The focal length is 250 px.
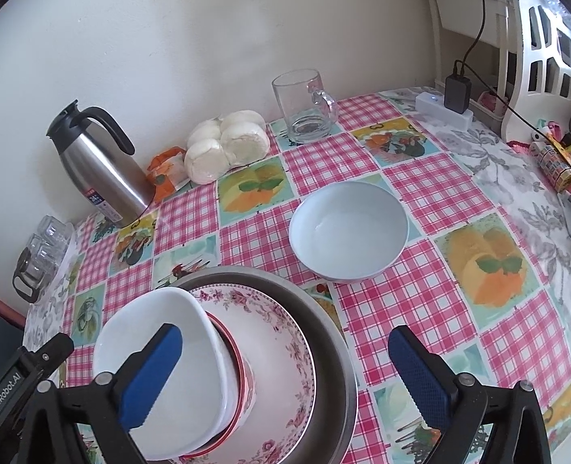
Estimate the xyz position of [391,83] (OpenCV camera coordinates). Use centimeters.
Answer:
(26.5, -38.2, 50.9)

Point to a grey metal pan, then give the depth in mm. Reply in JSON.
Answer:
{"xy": [330, 331], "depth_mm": 173}

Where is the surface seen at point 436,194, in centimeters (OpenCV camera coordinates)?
(20.1, -5.3, 28.7)

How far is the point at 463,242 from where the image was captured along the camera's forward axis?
23.9 cm

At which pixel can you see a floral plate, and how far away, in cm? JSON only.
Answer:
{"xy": [278, 331], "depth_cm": 20.5}

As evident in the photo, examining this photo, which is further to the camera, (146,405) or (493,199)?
(493,199)

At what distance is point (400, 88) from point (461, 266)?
0.519m

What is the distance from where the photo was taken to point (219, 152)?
1.276 feet

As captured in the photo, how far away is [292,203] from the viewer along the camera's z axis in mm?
345

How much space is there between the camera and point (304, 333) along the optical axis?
18.4 cm

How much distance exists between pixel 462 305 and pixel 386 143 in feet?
0.915

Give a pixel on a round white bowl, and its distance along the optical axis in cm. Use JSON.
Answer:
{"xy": [349, 230], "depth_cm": 26.2}

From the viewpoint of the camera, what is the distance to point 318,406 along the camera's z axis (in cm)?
14.8

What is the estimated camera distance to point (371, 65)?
1.553 feet

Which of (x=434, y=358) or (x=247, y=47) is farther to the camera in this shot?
(x=247, y=47)

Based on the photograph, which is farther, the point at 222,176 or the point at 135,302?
the point at 222,176

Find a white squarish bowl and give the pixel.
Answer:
(197,392)

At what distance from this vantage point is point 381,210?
24.7 centimetres

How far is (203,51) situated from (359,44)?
1.116 feet

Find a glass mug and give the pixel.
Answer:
(304,104)

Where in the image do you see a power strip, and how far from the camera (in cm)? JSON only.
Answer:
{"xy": [444, 104], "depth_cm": 35.2}

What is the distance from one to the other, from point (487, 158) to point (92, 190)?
0.706 metres

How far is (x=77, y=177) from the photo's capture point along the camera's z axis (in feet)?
1.124
